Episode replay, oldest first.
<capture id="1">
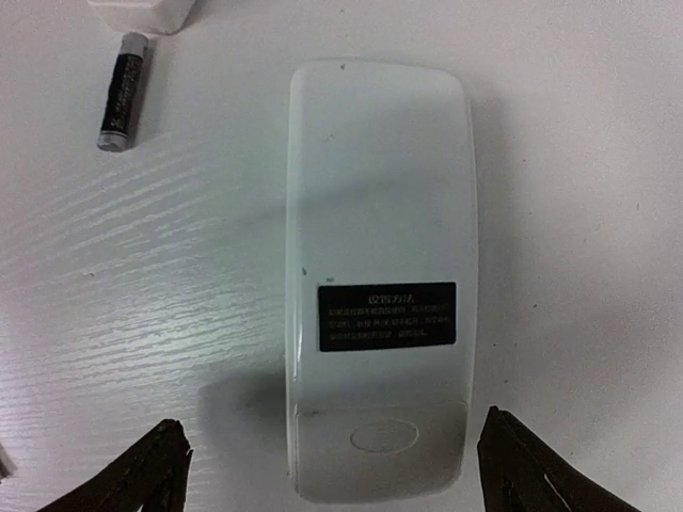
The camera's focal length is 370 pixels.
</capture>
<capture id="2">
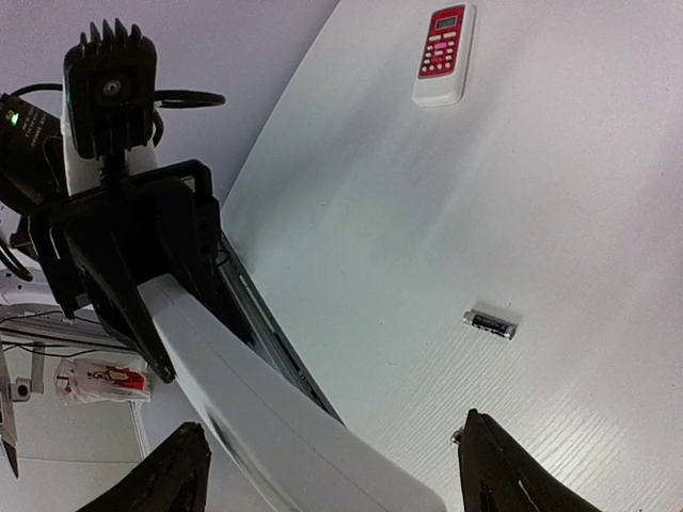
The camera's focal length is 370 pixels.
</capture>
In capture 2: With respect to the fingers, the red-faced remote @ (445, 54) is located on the right.
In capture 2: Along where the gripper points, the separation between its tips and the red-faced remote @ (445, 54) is 31.8 centimeters.
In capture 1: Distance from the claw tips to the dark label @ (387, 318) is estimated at 3.9 centimeters.
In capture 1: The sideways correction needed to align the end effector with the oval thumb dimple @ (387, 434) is 1.6 centimeters right.
